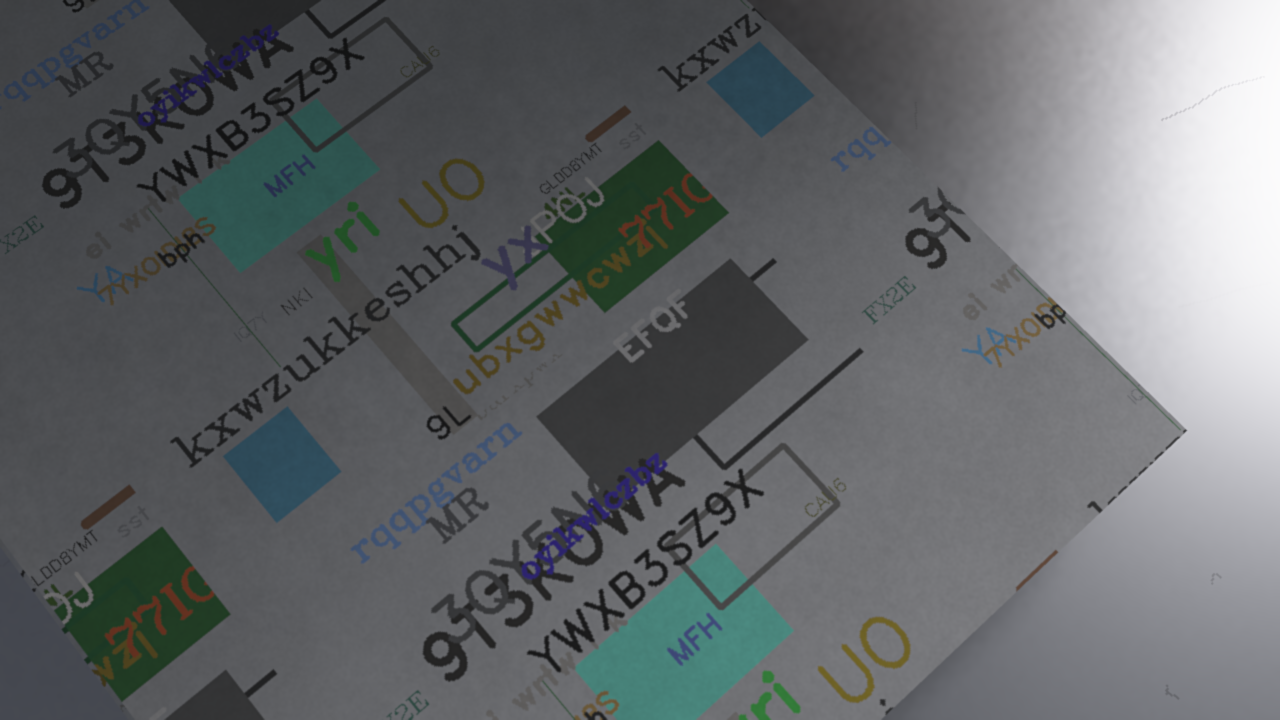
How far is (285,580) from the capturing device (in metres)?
0.242

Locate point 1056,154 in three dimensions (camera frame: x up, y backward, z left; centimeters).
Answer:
(4.3, -29.9, -8.7)

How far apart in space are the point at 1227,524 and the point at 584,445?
0.126m

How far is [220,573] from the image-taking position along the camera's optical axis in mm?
242

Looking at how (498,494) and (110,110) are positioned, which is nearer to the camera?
(498,494)

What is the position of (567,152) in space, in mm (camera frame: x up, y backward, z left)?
(39, -269, 14)

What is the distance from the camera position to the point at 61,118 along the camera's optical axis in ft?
0.882

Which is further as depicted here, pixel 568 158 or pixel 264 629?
pixel 568 158

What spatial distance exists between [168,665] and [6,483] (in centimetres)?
4.4

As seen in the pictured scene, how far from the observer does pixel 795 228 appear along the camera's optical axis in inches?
10.41

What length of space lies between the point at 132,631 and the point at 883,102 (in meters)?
0.181

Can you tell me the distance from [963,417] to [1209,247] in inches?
3.11

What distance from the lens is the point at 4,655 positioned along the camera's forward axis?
26.2cm

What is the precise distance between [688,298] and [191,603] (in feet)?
0.331

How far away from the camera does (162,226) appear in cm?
26.2

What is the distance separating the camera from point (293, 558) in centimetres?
24.3

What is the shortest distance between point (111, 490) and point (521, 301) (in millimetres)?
78

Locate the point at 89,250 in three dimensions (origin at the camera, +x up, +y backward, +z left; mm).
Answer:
(20, -260, 100)

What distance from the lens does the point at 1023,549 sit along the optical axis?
246mm

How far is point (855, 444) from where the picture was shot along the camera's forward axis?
0.824 ft
